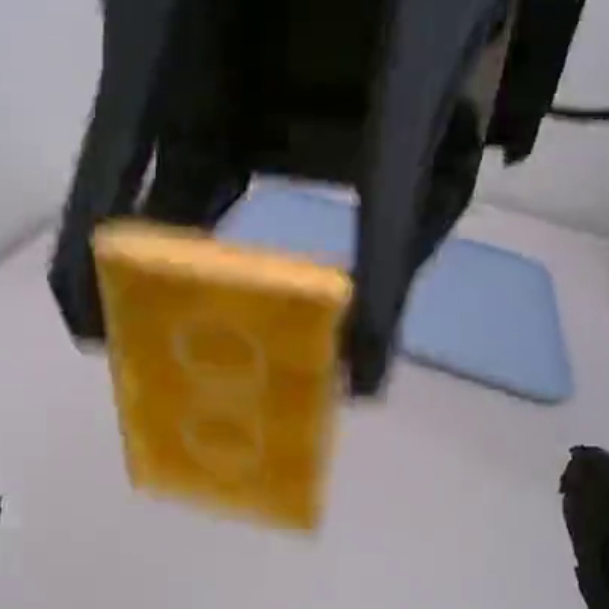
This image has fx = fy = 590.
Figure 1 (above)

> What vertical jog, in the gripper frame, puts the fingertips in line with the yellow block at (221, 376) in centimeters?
2.6 cm up
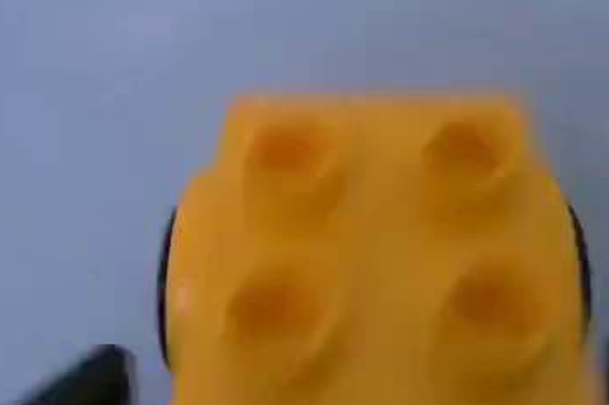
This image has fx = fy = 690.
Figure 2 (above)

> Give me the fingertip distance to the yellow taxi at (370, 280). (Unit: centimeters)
2.9 cm
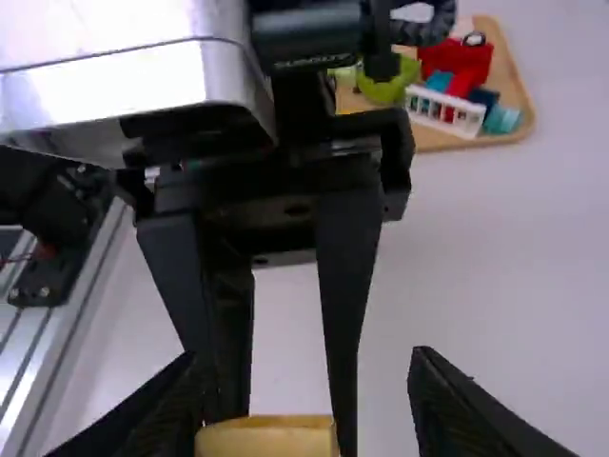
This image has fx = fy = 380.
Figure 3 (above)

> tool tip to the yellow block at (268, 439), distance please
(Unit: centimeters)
1.9 cm
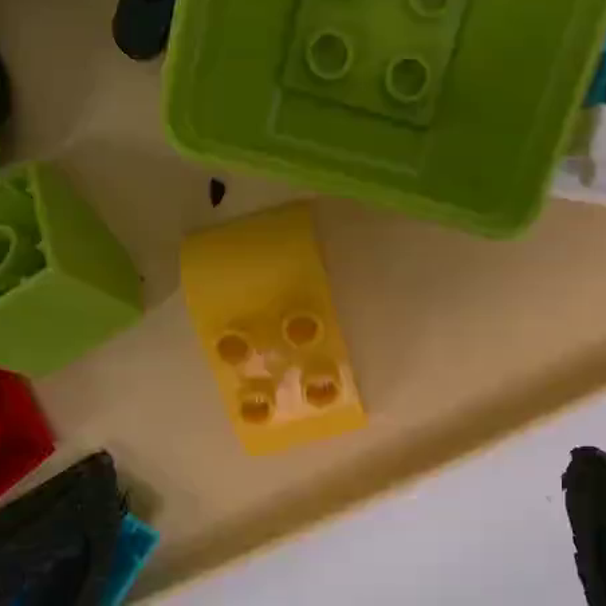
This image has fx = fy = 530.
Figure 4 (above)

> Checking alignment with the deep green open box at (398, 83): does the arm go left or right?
Right
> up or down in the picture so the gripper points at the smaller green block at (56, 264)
Up
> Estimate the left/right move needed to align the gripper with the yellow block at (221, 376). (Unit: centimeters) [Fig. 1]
0.8 cm left
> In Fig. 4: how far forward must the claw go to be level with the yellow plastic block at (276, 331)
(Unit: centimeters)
3.5 cm
